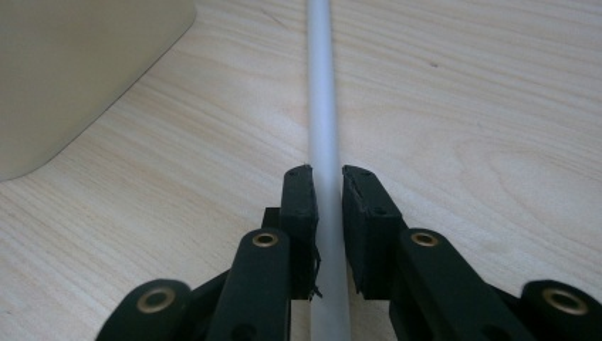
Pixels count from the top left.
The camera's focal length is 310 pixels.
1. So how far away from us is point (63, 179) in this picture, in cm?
12.7
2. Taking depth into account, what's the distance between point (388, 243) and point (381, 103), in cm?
8.2
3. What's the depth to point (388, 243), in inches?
2.9
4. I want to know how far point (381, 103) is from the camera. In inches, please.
5.4
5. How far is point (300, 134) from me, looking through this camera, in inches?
5.1
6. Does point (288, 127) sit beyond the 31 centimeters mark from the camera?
No
